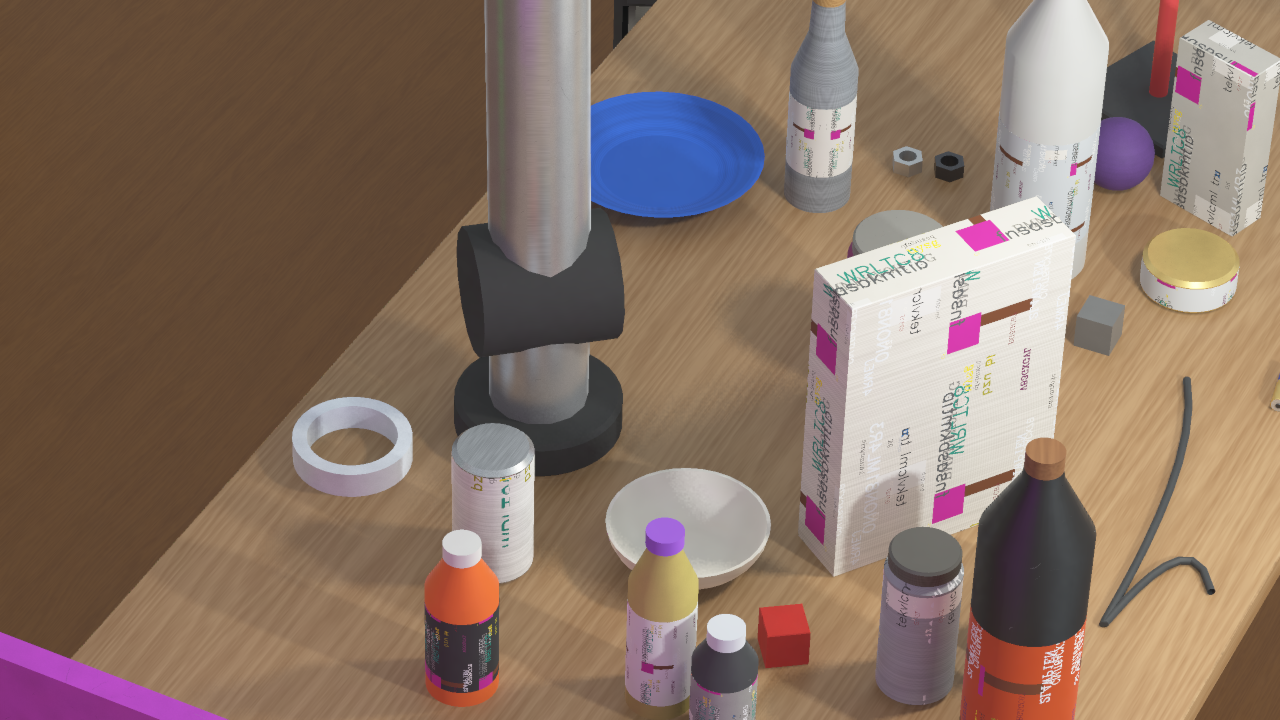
real distance the block near (1099, 325) to the plate near (670, 154)	46 cm
range to the plate near (670, 154)	401 cm
the surface at (426, 73) observed depth	526 cm
far object the surface at (697, 712) vs the nut near (949, 166)	the nut near (949, 166)
